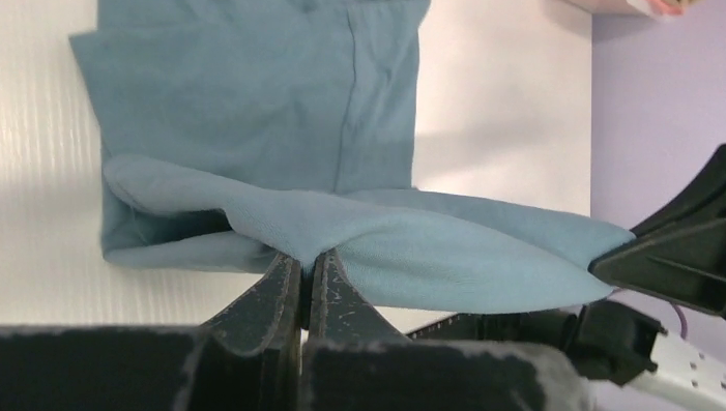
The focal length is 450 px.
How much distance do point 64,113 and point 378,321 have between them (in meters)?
0.242

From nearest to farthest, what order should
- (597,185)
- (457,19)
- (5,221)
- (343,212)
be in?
(343,212) → (5,221) → (457,19) → (597,185)

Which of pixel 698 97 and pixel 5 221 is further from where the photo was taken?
pixel 698 97

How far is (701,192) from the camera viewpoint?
293 mm

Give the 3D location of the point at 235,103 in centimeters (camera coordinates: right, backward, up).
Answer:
(-9.1, -31.2, 7.3)

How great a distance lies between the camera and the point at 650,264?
0.956 ft

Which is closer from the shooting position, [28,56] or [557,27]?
[28,56]

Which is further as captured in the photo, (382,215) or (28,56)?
(28,56)

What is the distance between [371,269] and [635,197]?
746 millimetres

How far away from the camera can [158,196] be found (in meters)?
0.214

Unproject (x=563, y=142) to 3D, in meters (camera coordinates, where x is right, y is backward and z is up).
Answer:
(0.302, -0.693, 0.096)

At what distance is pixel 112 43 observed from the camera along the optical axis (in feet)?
0.826

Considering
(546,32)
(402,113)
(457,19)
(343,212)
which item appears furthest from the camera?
(546,32)

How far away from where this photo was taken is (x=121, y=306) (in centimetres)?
26.6

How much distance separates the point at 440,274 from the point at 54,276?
213 mm

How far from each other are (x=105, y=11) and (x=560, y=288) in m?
0.302

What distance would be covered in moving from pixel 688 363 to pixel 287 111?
484 millimetres

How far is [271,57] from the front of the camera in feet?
1.086

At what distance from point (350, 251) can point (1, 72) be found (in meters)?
0.212

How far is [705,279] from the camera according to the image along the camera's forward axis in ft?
0.950

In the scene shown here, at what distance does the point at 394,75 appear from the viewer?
425mm

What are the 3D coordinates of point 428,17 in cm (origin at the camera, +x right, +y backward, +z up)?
(6.6, -45.6, 19.2)

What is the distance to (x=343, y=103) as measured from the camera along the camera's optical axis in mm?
383
